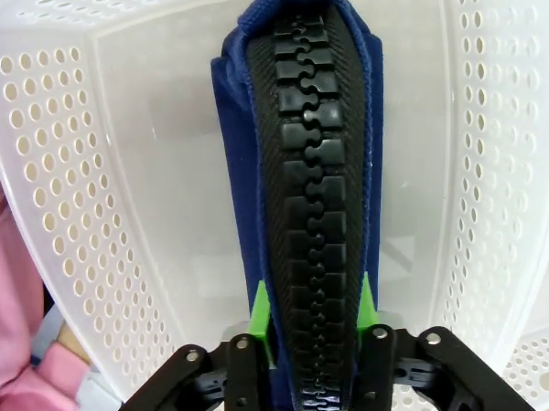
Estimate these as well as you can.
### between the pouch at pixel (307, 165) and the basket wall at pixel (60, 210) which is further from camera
the basket wall

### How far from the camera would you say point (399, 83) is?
14.7 centimetres

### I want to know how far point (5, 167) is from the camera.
10.1 centimetres

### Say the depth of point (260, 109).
6.9 centimetres

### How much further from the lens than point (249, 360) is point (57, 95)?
3.2 centimetres

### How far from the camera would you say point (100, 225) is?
15.7 centimetres

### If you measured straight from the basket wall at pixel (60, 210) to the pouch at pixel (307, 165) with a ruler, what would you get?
12.3 centimetres

